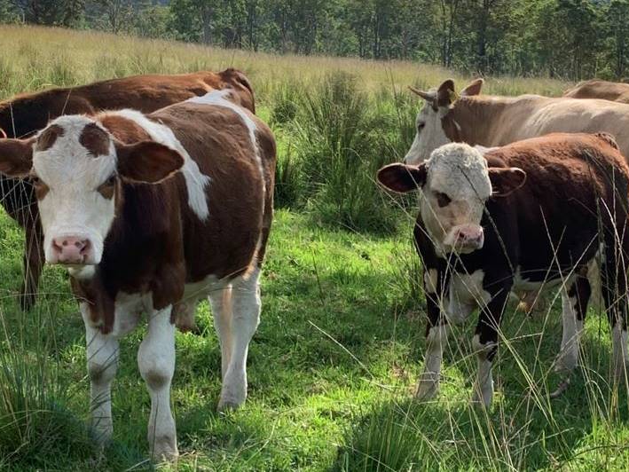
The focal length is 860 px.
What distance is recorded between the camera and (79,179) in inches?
141

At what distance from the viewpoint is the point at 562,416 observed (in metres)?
4.85

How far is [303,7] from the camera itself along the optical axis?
2701 inches

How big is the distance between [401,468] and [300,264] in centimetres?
383

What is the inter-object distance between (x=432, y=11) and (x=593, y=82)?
51.1m

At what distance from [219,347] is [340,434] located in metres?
1.49

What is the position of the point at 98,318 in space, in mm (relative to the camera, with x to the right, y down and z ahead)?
(-1002, 380, 4014)

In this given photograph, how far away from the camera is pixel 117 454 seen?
3882 mm

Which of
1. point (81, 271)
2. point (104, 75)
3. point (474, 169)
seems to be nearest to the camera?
point (81, 271)

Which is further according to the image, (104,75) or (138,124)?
(104,75)

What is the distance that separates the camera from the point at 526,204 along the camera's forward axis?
5010 millimetres

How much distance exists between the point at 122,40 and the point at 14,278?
1626 cm

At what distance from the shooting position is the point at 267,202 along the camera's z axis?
5.44m

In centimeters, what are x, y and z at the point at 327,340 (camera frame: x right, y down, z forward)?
(9, 70, 580)

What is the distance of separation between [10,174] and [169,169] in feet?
2.47

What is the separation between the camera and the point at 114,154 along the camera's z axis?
12.4 ft

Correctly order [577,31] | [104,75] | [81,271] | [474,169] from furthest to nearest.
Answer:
[577,31] > [104,75] > [474,169] > [81,271]

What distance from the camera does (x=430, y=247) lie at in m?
4.95

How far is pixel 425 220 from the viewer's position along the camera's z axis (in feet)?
15.9

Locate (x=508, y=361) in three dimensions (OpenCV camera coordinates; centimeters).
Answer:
(127, 82, 561)

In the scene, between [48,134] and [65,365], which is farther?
[65,365]

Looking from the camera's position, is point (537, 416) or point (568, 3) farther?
point (568, 3)

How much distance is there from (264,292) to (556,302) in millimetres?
2389
